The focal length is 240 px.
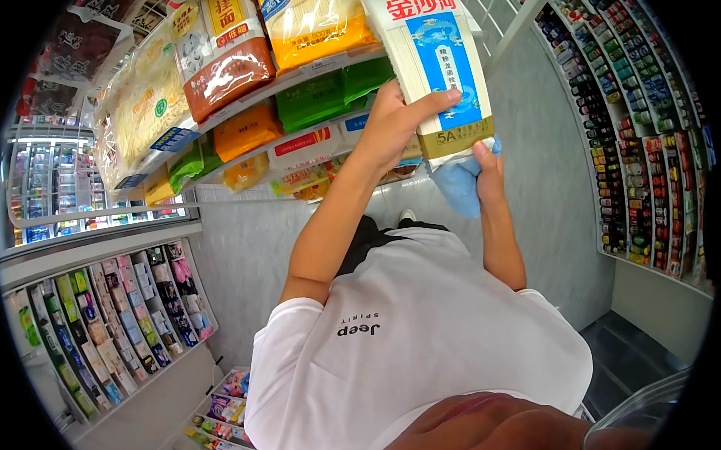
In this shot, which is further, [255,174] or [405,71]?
[255,174]

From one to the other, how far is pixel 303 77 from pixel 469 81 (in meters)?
0.182

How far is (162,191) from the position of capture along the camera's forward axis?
378 mm

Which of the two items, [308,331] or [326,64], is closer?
[326,64]

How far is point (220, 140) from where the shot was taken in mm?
359

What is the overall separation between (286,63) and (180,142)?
0.197 meters

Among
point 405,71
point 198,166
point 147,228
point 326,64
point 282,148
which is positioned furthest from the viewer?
point 147,228

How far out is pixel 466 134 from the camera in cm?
22.6

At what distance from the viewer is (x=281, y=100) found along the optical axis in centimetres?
34.2

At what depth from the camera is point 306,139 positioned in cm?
64.5

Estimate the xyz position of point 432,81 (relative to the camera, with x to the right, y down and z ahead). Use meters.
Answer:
(0.070, -0.140, 0.193)

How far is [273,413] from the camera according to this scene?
6.39 inches

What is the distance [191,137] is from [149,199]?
274mm

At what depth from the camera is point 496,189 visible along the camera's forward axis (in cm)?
27.0

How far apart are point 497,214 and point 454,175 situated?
9.8cm

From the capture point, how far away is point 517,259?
1.157ft

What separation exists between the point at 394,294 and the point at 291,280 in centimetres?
16.3

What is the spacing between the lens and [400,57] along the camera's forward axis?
17.9 centimetres

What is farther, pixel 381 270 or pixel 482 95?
pixel 381 270

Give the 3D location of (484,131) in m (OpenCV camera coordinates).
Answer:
(0.137, -0.103, 0.223)

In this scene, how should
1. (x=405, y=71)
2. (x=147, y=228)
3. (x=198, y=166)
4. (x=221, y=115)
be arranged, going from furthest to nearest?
(x=147, y=228) → (x=198, y=166) → (x=221, y=115) → (x=405, y=71)

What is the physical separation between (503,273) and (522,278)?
6.2cm

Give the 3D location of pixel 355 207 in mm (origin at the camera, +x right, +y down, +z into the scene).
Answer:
(-7, -22, 294)
